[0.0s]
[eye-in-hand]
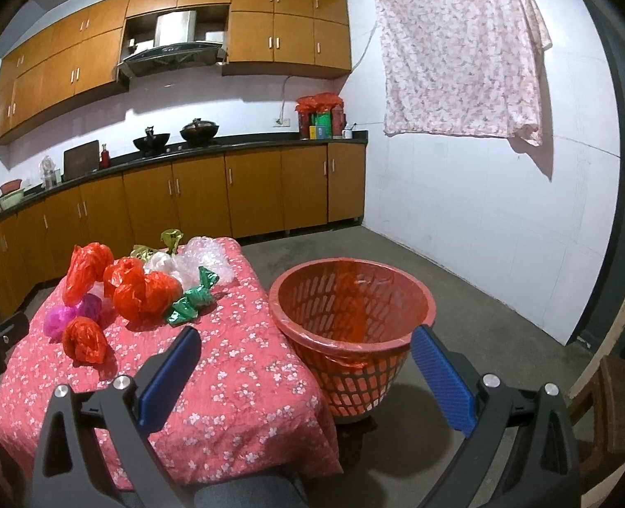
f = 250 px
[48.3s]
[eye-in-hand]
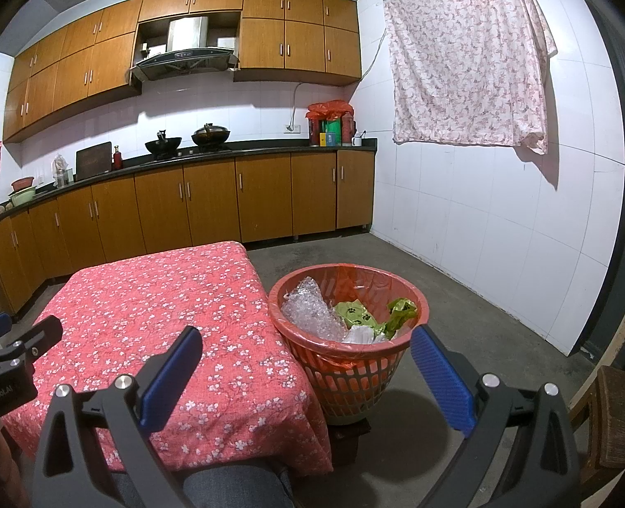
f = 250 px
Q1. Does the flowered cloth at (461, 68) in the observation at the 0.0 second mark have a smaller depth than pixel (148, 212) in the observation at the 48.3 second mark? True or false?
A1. True

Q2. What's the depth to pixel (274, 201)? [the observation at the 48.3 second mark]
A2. 1.87 m

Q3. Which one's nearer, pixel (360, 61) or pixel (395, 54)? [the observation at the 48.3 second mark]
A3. Pixel (395, 54)

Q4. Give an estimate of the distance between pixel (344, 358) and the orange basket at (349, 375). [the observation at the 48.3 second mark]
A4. 0.04 m

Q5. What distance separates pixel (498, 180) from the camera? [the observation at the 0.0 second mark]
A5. 1.02 m

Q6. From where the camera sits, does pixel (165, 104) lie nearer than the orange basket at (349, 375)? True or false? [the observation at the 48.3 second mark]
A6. False

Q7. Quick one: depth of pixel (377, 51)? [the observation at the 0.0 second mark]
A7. 1.51 m

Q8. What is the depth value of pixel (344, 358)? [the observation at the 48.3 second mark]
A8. 0.31 m

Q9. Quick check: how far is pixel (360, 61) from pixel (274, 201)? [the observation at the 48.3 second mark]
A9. 1.58 m

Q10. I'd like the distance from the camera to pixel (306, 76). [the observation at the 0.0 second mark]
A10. 2.05 m

